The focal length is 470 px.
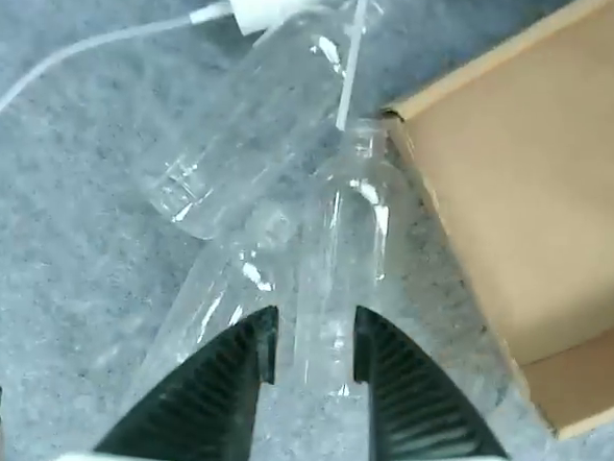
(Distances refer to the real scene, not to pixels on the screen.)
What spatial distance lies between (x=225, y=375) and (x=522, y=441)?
7.96 inches

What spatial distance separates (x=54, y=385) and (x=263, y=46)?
182 mm

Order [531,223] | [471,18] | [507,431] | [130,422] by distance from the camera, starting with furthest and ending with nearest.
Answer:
[507,431]
[531,223]
[471,18]
[130,422]

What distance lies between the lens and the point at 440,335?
22.1 cm

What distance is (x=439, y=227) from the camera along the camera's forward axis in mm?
200

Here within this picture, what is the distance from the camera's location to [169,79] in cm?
18.9

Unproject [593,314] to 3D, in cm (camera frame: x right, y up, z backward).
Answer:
(13.5, -4.0, -21.7)

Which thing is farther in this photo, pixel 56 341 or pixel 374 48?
pixel 56 341

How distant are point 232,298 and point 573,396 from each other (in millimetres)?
154

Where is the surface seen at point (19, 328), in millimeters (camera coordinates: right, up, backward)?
(-131, -44, -220)

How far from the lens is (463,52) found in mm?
186

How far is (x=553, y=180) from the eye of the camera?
7.89 inches

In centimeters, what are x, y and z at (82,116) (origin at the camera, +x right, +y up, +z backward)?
(-9.0, 4.6, -19.3)

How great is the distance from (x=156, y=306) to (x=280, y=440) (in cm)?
9.1

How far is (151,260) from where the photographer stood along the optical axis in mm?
210

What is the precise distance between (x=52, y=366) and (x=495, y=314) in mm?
208

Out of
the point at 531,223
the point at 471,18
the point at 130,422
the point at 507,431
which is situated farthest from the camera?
the point at 507,431

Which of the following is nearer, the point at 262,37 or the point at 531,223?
the point at 262,37

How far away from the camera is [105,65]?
0.188m

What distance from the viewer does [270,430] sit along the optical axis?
23.3 centimetres

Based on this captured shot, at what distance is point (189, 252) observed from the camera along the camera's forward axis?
209 mm

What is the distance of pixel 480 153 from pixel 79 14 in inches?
6.59

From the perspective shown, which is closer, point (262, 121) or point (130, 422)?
point (130, 422)
